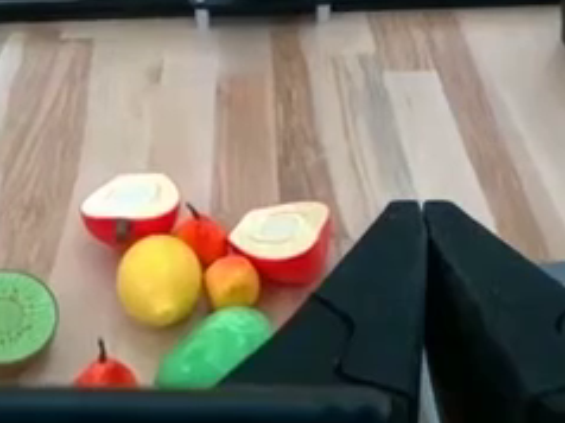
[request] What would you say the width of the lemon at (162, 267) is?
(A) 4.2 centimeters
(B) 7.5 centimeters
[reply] A
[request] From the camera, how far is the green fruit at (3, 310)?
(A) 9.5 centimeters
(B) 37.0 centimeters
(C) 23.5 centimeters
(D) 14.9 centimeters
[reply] B
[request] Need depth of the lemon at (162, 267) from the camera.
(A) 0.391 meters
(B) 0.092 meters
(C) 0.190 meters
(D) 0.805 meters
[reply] A
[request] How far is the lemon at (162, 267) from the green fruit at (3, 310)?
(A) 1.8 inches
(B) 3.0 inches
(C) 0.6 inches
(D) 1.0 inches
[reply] B
